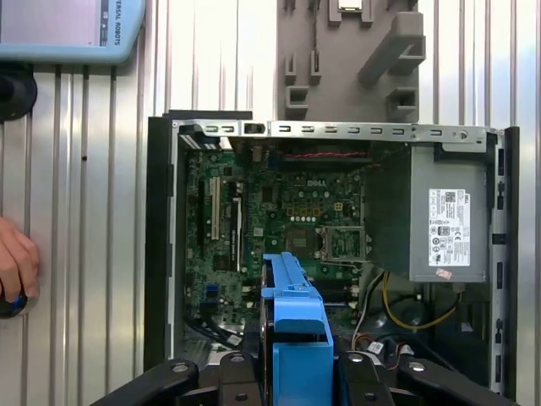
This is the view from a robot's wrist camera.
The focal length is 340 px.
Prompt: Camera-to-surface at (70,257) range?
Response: 48.2 centimeters

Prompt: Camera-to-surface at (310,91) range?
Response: 48.7 centimeters

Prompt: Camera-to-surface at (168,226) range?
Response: 31.5 centimeters

